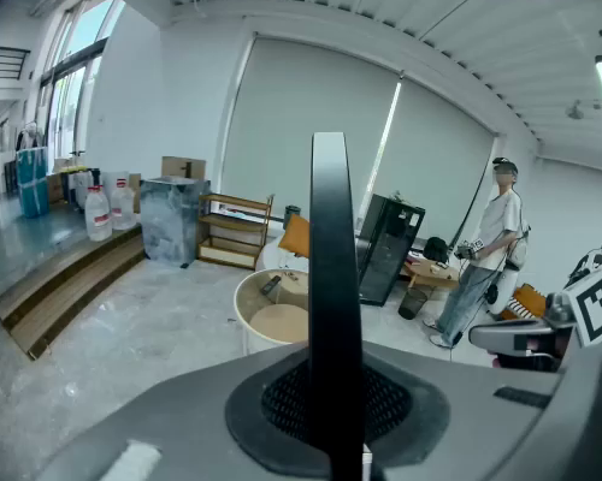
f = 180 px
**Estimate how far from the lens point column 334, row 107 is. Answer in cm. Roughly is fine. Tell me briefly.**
Relative to the camera, point column 334, row 107 sits at a depth of 178 cm.

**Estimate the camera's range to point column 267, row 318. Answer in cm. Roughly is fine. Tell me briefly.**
Along the camera's viewing axis, point column 267, row 318 is 112 cm out.

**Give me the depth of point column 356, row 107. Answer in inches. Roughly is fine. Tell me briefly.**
Point column 356, row 107 has a depth from the camera of 69 in.

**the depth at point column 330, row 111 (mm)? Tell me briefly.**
Point column 330, row 111 lies at roughly 1792 mm from the camera.

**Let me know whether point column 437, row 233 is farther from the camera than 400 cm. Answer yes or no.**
no

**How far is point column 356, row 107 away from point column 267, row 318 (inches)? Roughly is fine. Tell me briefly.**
Point column 356, row 107 and point column 267, row 318 are 89 in apart.

